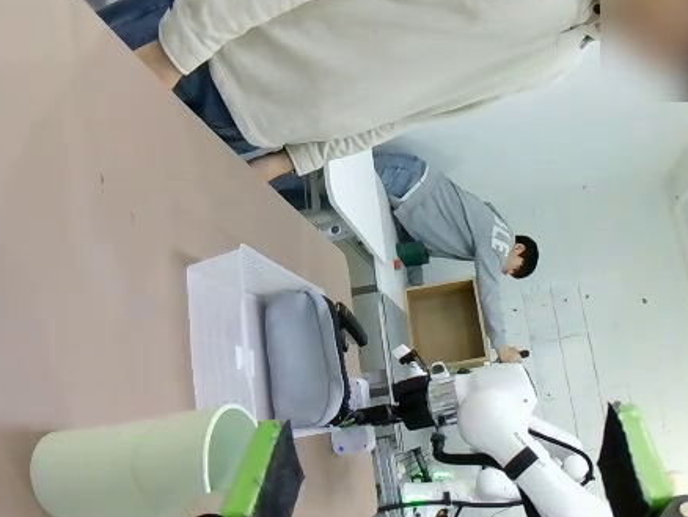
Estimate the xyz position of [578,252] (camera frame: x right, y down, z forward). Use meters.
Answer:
(1.500, -0.039, 3.436)

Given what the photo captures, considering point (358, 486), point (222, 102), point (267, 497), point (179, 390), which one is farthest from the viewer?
point (358, 486)

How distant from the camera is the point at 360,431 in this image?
3.189 ft

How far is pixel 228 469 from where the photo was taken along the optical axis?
366mm

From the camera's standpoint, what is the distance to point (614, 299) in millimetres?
3276

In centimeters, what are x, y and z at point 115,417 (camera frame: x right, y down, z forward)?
(-19.8, 13.5, 45.1)

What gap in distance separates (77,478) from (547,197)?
12.014 ft

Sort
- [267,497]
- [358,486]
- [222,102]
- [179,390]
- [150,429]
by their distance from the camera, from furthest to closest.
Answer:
[358,486] → [222,102] → [179,390] → [150,429] → [267,497]

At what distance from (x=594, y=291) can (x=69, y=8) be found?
343.1cm

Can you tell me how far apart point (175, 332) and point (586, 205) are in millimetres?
3458

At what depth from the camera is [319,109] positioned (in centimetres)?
81.7

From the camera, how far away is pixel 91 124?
19.19 inches

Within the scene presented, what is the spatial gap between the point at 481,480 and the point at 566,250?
6.390ft

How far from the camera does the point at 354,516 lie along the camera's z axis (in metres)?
0.974

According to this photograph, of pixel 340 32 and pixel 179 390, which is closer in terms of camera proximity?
pixel 179 390

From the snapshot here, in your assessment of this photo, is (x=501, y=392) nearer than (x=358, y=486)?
Yes

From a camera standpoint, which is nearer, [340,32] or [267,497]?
[267,497]

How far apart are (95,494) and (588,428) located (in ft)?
10.923

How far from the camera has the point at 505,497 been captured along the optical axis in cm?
192.1

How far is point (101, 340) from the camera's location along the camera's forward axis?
45.6 centimetres

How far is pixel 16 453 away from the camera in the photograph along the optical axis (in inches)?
13.18

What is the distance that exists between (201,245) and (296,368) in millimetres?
204

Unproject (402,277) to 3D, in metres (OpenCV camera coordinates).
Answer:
(0.252, 0.081, 2.441)
